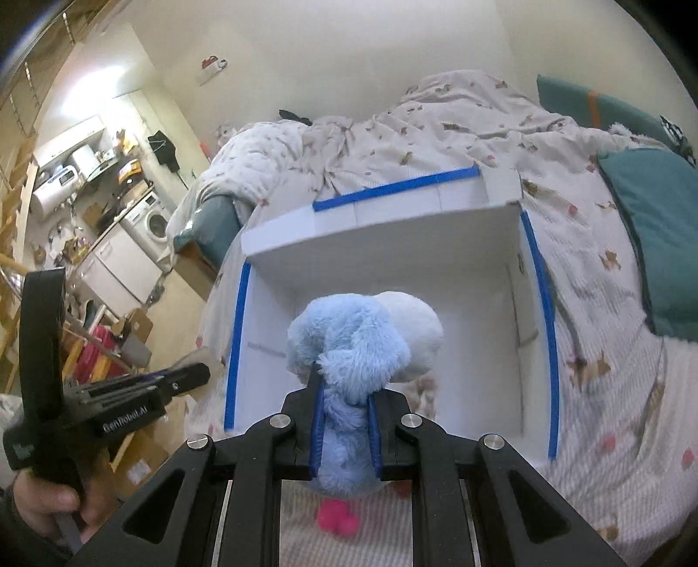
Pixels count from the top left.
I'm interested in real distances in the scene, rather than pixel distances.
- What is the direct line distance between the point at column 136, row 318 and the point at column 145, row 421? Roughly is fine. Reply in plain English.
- My estimate is 225 cm.
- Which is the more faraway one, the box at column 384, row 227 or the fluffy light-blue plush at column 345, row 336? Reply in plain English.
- The box.
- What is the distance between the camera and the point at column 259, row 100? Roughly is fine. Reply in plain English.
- The depth is 122 cm.
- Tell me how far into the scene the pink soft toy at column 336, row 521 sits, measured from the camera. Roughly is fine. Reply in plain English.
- 22 cm.
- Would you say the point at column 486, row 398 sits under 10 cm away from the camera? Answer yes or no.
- no
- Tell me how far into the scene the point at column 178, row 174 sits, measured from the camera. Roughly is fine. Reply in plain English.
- Around 258 cm.
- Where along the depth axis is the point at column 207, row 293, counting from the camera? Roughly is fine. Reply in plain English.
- Depth: 102 cm.
